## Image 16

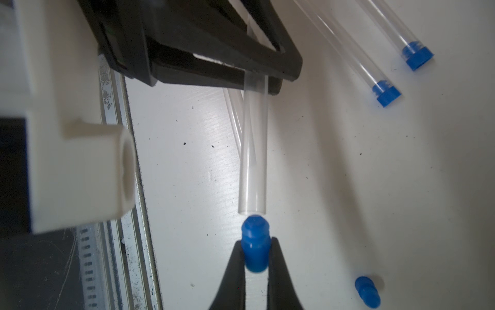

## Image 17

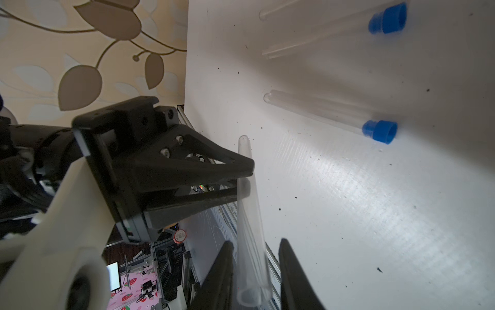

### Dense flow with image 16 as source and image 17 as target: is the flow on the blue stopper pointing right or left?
right

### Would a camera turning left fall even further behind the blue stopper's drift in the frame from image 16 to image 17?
yes

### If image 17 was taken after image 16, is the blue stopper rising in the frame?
yes

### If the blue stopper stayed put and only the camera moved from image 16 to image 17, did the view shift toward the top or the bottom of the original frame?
the bottom

